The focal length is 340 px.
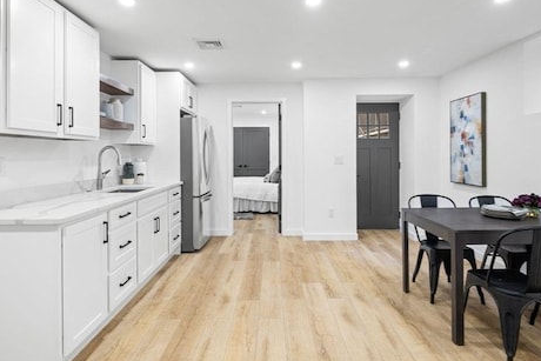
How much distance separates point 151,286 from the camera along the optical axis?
11.1ft

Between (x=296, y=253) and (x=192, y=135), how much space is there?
2.06 meters

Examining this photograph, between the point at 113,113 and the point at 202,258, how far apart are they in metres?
1.99

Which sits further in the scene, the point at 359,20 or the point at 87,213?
the point at 359,20

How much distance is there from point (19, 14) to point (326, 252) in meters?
3.89

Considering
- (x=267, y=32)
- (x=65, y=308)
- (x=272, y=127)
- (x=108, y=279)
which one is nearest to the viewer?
(x=65, y=308)

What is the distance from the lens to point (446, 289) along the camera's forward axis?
3234 millimetres

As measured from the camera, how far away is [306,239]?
5.09 m

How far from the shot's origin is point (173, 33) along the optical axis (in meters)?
3.06

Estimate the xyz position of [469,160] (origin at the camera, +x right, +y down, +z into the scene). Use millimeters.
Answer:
(2496, -259, 4226)

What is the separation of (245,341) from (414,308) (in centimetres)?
144

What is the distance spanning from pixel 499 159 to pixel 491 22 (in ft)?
5.09

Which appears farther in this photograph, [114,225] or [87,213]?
[114,225]

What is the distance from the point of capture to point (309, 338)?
7.92 feet

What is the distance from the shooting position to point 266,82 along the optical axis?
5233 millimetres

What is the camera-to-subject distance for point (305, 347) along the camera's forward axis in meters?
2.31

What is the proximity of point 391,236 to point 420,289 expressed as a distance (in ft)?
6.92

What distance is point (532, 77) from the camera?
3303mm

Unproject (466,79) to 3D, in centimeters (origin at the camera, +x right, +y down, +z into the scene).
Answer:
(254, -132, 432)

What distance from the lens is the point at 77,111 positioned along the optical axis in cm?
260

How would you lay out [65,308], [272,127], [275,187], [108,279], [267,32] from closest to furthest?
[65,308]
[108,279]
[267,32]
[275,187]
[272,127]

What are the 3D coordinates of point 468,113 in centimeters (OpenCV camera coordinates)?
(251, -86, 423)

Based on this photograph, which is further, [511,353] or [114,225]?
[114,225]
